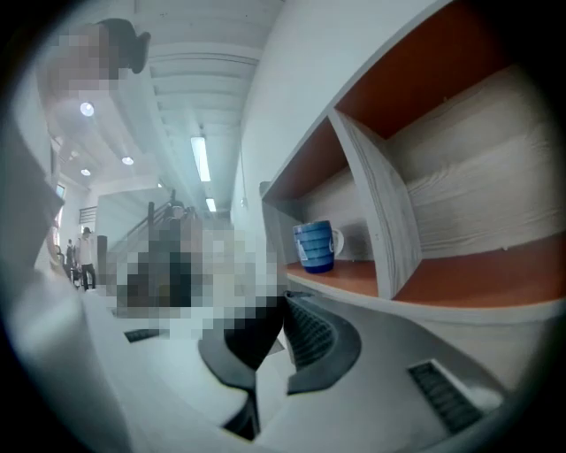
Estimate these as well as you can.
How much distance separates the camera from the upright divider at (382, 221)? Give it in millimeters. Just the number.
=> 112
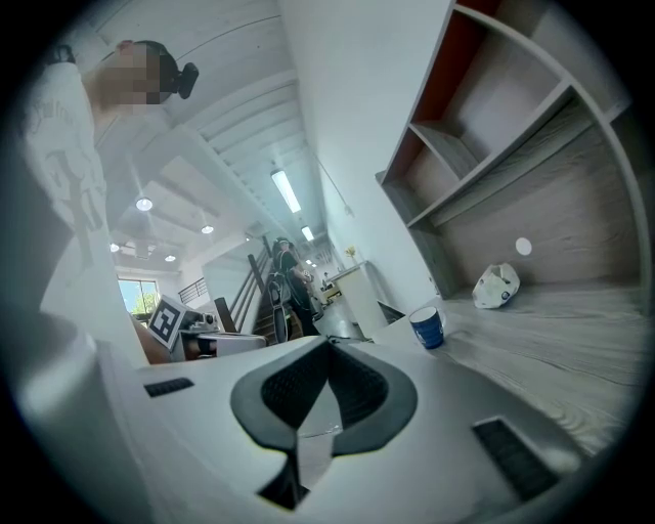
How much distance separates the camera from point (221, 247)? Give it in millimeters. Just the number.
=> 3354
